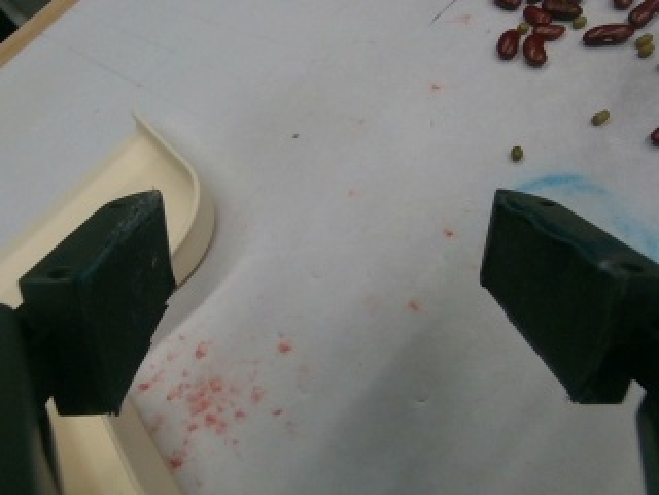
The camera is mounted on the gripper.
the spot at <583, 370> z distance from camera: 8.2cm
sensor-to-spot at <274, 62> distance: 23.3cm
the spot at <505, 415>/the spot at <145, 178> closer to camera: the spot at <505, 415>
